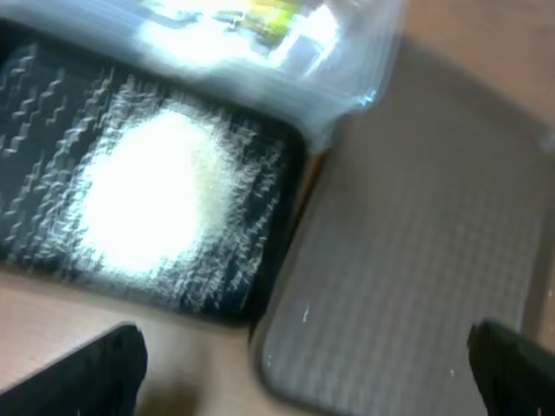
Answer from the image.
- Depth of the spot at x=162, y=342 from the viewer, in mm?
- The spot at x=162, y=342 lies at roughly 312 mm from the camera.
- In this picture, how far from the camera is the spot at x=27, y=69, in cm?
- In camera coordinates, the spot at x=27, y=69 has a depth of 31.8 cm.
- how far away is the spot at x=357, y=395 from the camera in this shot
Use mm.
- In this image, the depth of the spot at x=357, y=395 is roughly 344 mm.
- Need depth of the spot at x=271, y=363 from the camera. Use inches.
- The camera sees the spot at x=271, y=363 at a depth of 13.0 in.
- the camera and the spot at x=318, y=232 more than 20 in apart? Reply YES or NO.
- NO
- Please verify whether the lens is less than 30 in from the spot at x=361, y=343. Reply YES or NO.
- YES
